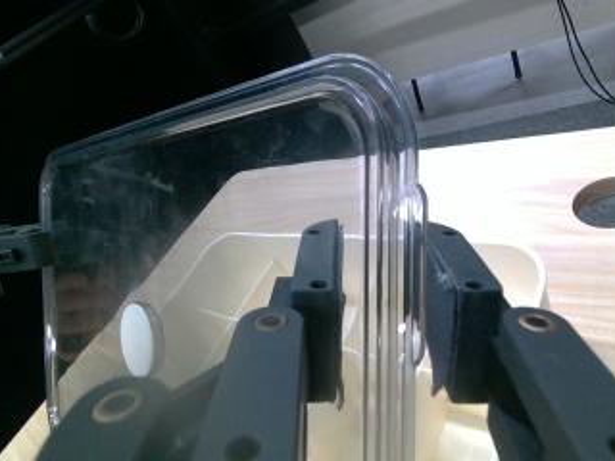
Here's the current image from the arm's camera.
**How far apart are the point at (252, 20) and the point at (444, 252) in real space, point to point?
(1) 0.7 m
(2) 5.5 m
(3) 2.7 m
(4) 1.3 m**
4

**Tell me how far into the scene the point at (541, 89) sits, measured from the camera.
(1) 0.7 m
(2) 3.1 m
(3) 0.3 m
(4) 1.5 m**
4

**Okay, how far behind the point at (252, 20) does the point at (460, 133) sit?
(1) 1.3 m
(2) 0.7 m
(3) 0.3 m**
3

